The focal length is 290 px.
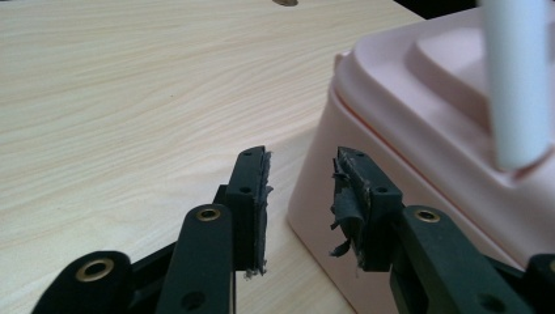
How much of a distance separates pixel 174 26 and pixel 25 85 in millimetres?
185

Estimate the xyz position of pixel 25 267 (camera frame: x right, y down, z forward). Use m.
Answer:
(-0.158, 0.069, 0.177)

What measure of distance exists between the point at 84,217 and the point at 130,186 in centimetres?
3.7

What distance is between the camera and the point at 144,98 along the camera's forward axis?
286mm

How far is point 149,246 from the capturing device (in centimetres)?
19.8

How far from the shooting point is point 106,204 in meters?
0.211

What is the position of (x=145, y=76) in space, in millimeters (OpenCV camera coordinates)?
(-143, -88, 308)

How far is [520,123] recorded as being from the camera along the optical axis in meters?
0.086

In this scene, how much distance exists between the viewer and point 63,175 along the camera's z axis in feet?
0.719

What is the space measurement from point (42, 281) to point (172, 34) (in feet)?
1.002

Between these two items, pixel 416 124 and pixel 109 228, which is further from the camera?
pixel 109 228

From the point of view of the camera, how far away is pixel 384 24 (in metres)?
0.510

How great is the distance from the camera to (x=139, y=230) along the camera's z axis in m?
0.203

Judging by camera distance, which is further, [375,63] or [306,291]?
[306,291]

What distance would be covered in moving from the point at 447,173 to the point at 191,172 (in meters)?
0.193

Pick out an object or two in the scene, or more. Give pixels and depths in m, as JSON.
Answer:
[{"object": "box wall", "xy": [393, 131], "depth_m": 0.113}]

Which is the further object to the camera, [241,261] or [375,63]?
[375,63]

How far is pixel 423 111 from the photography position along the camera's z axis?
0.107m
